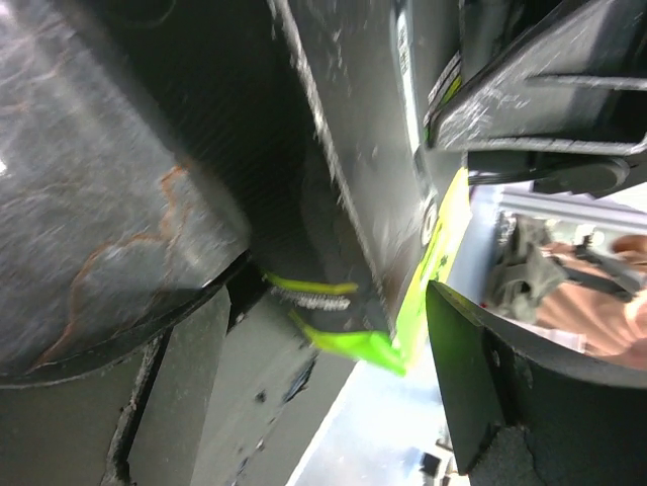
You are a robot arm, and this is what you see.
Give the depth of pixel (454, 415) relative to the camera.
Close to 11.4 cm.

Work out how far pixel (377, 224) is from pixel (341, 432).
Roughly 20.5 cm.

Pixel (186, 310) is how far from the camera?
Around 11.5 cm.

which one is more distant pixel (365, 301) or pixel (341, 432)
Pixel (341, 432) sits farther back.

